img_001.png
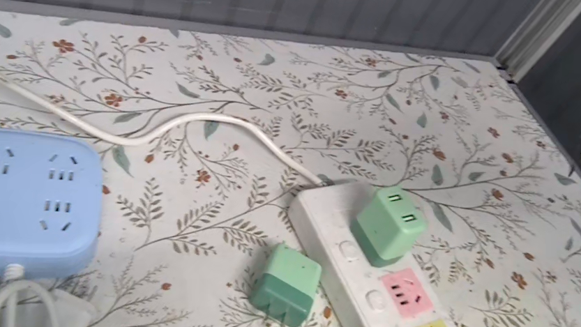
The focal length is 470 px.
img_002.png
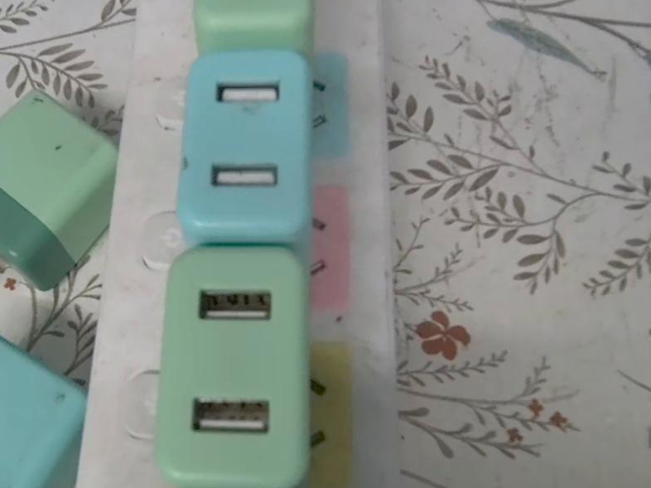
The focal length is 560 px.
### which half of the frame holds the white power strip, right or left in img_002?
left

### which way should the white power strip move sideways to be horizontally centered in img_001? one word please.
left

